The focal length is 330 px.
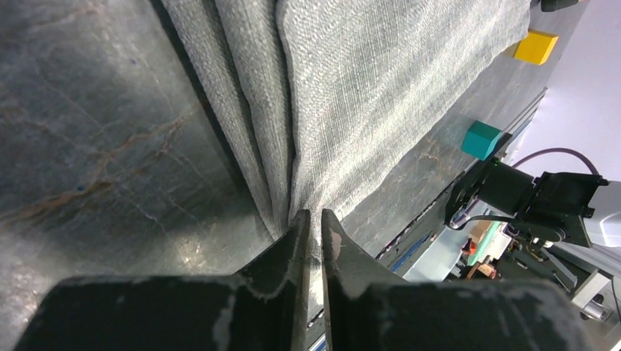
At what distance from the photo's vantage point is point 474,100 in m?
0.291

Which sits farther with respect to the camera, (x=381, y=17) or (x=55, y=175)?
(x=381, y=17)

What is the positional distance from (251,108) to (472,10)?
160mm

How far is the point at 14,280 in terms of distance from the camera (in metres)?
0.079

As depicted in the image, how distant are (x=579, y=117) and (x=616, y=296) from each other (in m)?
0.493

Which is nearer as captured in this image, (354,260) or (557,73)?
(354,260)

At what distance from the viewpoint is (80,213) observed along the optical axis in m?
0.082

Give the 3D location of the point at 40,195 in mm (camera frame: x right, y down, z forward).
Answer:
(-60, 4, 74)

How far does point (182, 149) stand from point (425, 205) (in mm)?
295

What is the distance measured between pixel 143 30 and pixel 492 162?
1.592 ft

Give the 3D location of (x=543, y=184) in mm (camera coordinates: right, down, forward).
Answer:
(309, 12, 424)

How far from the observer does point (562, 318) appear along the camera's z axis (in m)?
0.030

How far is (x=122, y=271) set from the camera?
0.329 ft

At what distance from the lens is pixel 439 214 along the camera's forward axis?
0.416m

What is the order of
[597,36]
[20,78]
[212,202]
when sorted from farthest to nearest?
[597,36] → [212,202] → [20,78]

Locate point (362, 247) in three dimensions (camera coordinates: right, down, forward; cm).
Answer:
(4.1, 5.7, 25.8)

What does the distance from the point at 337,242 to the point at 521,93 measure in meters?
0.467

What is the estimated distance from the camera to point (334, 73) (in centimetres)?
12.5

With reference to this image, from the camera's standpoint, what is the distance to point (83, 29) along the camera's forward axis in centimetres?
6.5

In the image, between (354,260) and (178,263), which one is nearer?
(354,260)

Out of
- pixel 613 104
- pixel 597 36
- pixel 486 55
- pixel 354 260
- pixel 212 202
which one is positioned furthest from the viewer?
pixel 613 104

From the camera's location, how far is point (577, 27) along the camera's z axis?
0.541 metres

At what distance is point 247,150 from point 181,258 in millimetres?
45
